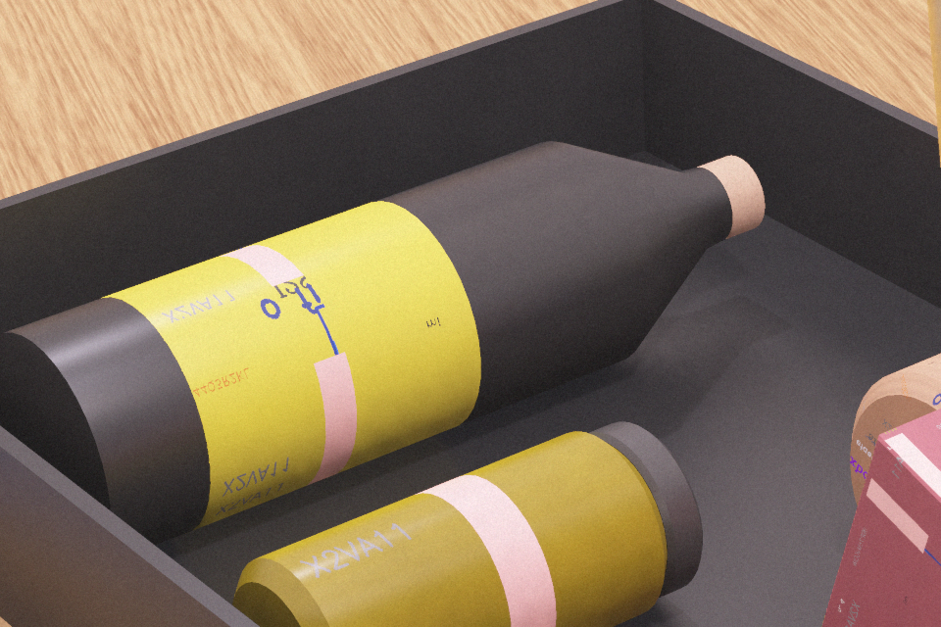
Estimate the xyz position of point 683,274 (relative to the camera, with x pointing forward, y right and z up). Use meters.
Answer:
(1.438, 0.080, 0.015)

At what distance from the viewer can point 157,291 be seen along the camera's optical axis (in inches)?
52.47

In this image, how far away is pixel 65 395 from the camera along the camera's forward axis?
1.295m

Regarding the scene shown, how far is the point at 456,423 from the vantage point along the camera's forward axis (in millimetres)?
1390

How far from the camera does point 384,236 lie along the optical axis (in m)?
1.365

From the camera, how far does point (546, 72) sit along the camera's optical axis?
61.72 inches

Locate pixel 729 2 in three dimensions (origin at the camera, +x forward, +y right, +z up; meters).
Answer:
(1.758, 0.119, 0.143)

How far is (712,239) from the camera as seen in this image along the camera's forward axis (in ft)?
4.783

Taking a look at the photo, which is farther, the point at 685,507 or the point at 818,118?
the point at 818,118

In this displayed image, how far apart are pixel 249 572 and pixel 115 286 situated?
27.6cm

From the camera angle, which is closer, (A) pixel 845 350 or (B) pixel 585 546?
(B) pixel 585 546

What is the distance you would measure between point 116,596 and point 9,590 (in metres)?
0.084

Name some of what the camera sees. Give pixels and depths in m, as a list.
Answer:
- jar (500,546): 1.232 m

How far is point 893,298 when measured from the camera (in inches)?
58.70

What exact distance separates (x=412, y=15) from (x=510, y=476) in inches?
21.35

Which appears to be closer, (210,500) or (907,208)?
(210,500)

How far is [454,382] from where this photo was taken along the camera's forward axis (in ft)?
4.483

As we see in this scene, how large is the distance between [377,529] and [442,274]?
15.8 centimetres
